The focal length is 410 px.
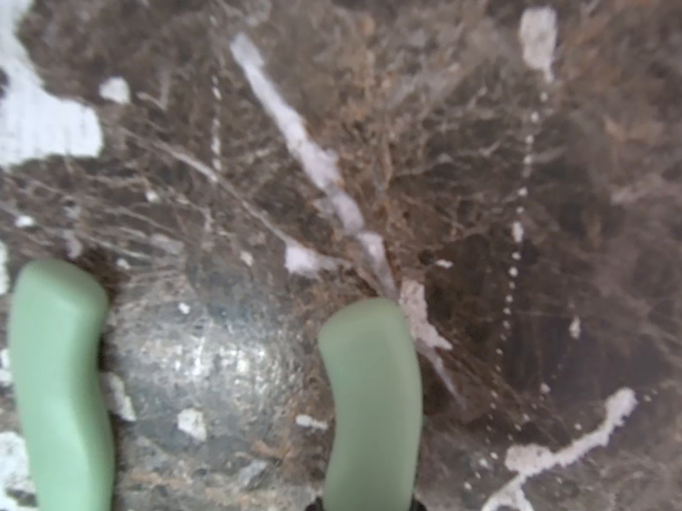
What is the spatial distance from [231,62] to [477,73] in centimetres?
4.9

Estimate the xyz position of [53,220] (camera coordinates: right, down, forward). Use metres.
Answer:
(-0.064, -0.007, 0.095)

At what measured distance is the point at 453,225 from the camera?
0.088 m

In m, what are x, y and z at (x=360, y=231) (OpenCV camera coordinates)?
(0.005, -0.004, 0.090)

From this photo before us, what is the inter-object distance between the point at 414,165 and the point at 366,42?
0.078 ft

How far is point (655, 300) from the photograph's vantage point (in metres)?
0.087

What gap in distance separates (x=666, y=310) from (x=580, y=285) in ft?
0.068

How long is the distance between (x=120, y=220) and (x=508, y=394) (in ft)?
0.319

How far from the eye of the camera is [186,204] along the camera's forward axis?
92mm

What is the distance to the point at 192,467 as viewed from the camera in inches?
4.14

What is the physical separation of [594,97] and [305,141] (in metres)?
0.058

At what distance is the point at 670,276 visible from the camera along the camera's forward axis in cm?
8.6

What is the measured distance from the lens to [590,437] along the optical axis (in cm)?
9.5

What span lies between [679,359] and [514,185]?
0.185 ft

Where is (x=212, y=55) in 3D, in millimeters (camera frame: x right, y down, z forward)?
(-25, -36, 86)

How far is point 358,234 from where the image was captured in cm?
9.0

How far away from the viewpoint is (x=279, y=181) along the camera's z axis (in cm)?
8.9

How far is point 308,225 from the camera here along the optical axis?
0.297 ft
